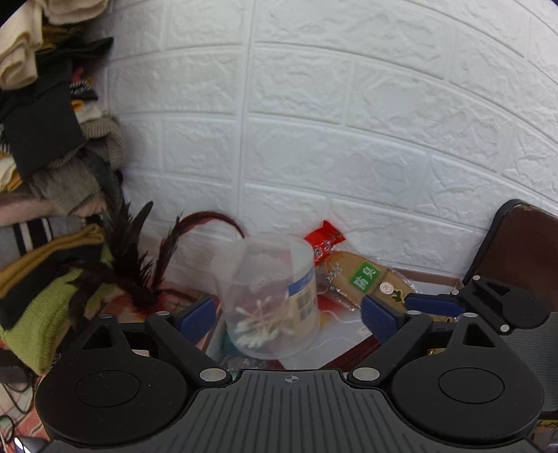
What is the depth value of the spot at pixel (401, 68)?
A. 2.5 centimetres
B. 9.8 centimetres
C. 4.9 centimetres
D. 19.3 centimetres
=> D.
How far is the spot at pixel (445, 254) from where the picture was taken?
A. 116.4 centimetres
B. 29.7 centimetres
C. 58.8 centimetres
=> B.
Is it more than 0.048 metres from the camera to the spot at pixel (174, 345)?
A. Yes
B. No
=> A.
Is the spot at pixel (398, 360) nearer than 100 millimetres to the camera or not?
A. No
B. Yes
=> B.
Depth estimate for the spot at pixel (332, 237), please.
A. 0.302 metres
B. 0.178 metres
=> A.
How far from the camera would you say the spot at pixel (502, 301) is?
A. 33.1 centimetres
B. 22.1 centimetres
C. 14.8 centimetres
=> C.
